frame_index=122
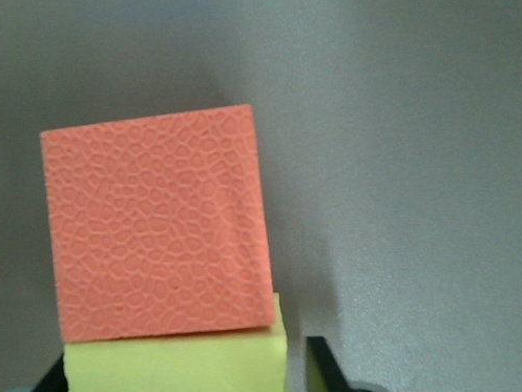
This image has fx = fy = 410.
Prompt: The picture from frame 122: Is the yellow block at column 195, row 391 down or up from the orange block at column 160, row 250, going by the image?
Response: Down

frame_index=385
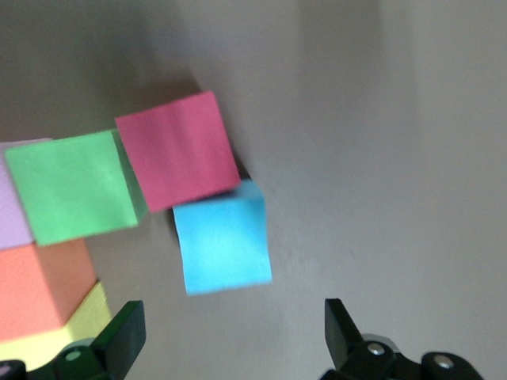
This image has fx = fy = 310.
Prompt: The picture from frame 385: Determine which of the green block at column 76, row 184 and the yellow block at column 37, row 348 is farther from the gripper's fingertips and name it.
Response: The yellow block

